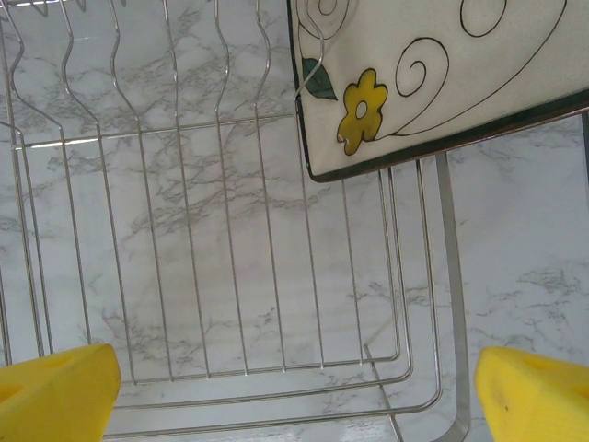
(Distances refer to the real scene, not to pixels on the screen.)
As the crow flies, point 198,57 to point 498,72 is 241 mm.
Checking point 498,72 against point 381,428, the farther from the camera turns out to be point 381,428.
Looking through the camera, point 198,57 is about 298 mm away.
